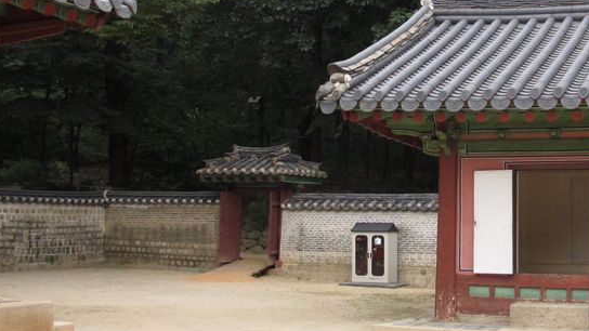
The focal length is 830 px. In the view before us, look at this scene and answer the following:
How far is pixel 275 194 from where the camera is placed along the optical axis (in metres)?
21.2

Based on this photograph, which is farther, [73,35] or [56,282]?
[73,35]

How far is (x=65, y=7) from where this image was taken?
698 centimetres

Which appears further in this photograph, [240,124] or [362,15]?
[240,124]

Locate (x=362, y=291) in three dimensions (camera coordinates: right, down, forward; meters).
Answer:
(1.43, 2.64, 17.42)

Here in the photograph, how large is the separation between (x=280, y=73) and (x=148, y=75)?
4.19 meters

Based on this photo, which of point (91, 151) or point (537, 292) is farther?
point (91, 151)

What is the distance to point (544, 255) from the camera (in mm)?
14901

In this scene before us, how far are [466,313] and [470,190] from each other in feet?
5.26

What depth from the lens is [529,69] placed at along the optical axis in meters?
9.90

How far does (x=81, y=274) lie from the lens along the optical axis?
837 inches

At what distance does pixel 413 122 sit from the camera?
10772mm

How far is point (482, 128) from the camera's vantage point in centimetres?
1071

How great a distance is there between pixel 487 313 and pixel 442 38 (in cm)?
412

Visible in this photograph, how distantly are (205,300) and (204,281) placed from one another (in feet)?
12.9

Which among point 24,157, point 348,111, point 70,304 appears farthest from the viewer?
point 24,157

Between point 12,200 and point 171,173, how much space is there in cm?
984

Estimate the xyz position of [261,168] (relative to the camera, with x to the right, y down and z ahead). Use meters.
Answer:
(-0.80, 0.06, 20.89)

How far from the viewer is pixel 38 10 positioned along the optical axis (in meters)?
6.90

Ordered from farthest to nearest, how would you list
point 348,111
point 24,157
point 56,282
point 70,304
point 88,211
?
point 24,157
point 88,211
point 56,282
point 70,304
point 348,111

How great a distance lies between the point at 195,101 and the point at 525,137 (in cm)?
1899

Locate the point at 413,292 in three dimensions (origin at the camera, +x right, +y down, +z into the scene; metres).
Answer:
(2.45, 2.63, 17.06)

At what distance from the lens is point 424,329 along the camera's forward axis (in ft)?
32.8
